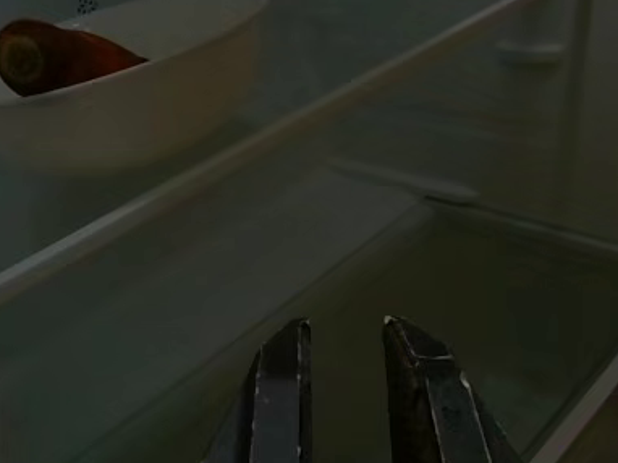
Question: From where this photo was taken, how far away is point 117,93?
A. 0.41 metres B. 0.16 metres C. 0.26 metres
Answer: C

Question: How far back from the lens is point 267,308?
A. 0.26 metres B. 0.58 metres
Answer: B

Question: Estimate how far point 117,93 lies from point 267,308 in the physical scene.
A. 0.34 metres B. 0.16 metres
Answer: A

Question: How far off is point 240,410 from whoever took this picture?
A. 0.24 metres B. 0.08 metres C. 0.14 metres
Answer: B

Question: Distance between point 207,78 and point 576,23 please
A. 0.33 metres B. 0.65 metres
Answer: A

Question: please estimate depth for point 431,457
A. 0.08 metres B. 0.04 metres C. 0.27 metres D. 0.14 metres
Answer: A

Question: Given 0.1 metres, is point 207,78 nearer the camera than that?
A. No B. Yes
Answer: A

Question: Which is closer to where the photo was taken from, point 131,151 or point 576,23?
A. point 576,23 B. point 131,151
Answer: B

